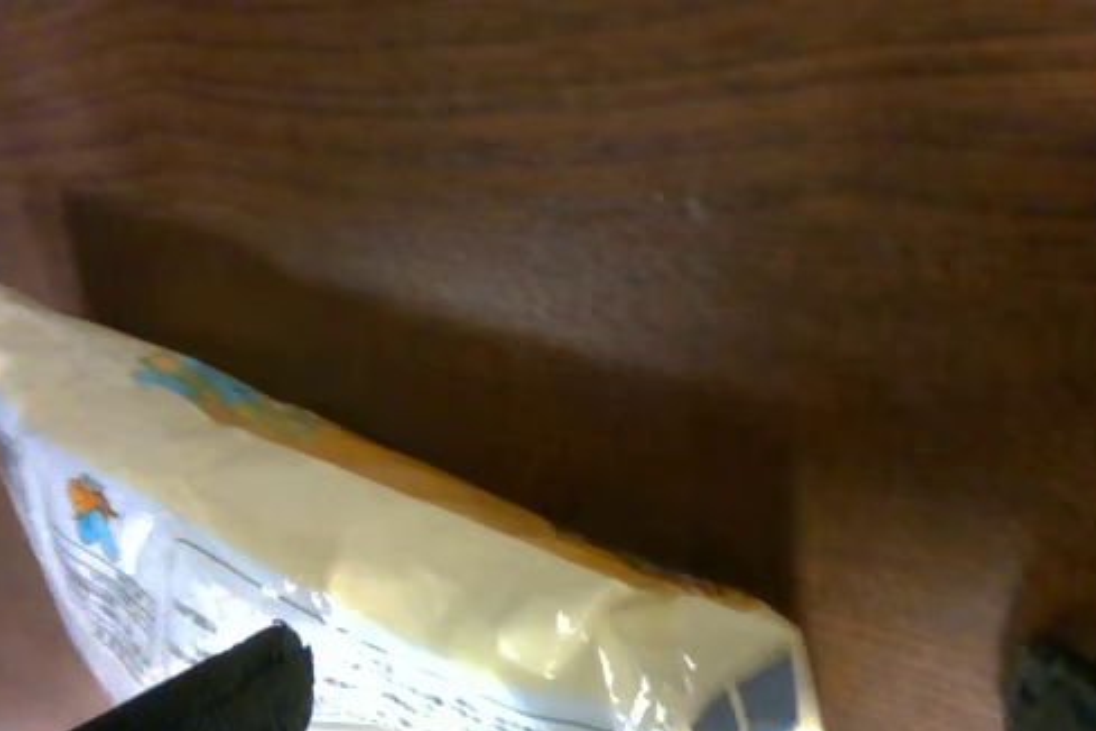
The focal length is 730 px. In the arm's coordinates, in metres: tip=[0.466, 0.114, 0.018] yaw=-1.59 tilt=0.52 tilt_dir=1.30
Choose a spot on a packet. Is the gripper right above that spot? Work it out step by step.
Packet: at (545, 676)
Spot straight below the gripper: (668, 654)
Error right in the picture ≈ -0.015 m
Error up in the picture ≈ -0.004 m
Picture right, in the arm's axes = (cos(yaw), sin(yaw)) = (cos(-1.59), sin(-1.59)) = (-0.019, -1.000)
Picture up, in the arm's axes = (-sin(yaw), cos(yaw)) = (1.000, -0.019)
Move = error right · picture right + error up · picture up = -0.015 · (-0.019, -1.000) + (-0.004) · (1.000, -0.019) = (-0.004, 0.015) m
Target = tip + move = (0.466, 0.114) + (-0.004, 0.015) = (0.462, 0.129) m
Distance to move = √((-0.004)² + 0.015²) = 0.016 m
Lined up (within 0.02 m)? 0.016 < 0.02, so yes
